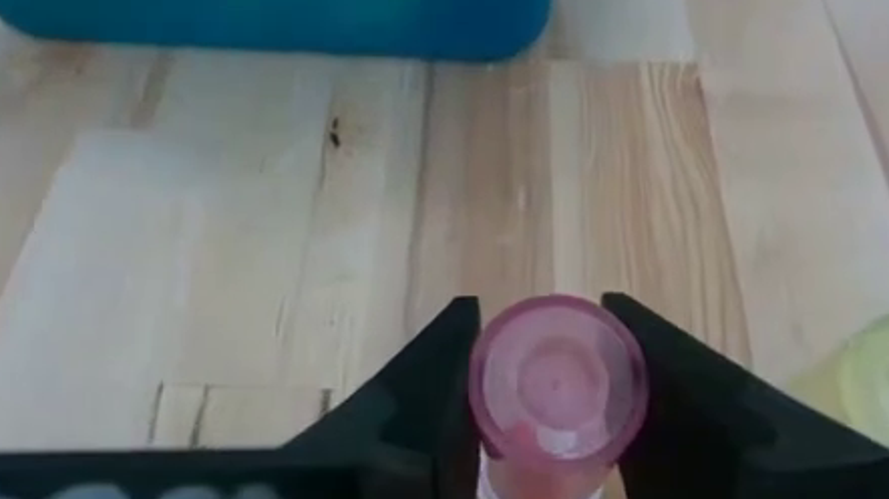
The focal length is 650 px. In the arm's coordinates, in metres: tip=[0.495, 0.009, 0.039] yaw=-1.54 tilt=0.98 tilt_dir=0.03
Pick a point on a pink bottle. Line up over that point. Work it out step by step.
Pink bottle: pixel (558, 365)
Spot straight below the gripper: (538, 407)
Offset right in the picture ≈ 0.000 m
Offset up in the picture ≈ -0.015 m (measured in the arm's xy plane; from this camera angle, the point appears above the landing spot)
Picture right, in the arm's axes = (cos(yaw), sin(yaw)) = (cos(-1.54), sin(-1.54)) = (0.031, -1.000)
Picture up, in the arm's axes = (-sin(yaw), cos(yaw)) = (1.000, 0.031)
Move = offset right * picture right + offset up * picture up = 0.000 * (0.031, -1.000) + (-0.015) * (1.000, 0.031) = (-0.015, 0.000) m
Target = tip + move = (0.495, 0.009) + (-0.015, 0.000) = (0.480, 0.009) m
Distance to move = sqrt((-0.015)^2 + 0.000^2) = 0.015 m
Lined up before moving (within 0.02 m)? 0.015 < 0.02, so yes
